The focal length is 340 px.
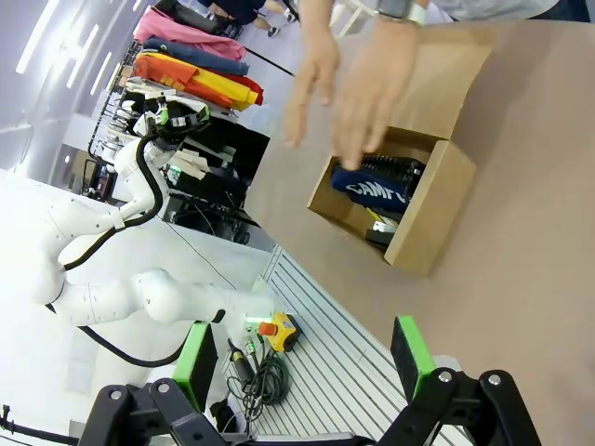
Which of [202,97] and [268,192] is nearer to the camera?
[268,192]

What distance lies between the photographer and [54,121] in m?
3.87

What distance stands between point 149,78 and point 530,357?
205.7cm

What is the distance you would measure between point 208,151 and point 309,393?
153.0cm

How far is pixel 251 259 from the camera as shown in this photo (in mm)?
2212

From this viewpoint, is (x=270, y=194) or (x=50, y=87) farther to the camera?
(x=50, y=87)

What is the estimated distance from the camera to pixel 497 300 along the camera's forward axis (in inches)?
14.42

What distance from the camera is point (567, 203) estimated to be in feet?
1.03

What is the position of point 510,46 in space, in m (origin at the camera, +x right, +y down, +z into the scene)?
(0.345, -0.296, 0.412)

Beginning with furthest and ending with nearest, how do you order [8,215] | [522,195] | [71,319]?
[8,215] → [71,319] → [522,195]

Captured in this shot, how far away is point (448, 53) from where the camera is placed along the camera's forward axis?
437 millimetres

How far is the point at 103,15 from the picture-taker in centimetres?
376.2

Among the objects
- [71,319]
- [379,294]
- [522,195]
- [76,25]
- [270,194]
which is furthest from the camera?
[76,25]

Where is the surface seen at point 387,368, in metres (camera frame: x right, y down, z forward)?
(0.179, 0.278, 0.623)

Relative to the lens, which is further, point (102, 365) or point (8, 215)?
point (102, 365)

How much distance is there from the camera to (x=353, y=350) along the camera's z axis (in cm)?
71.0

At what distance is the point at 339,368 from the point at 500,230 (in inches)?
19.44

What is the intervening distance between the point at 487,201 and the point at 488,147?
83 mm

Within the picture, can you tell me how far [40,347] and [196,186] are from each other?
174.4 cm

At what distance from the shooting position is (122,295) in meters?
0.78

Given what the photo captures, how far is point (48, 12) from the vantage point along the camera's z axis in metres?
2.02

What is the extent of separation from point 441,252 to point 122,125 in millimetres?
2032

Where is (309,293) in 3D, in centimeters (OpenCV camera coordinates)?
(3.1, 17.2, 90.2)
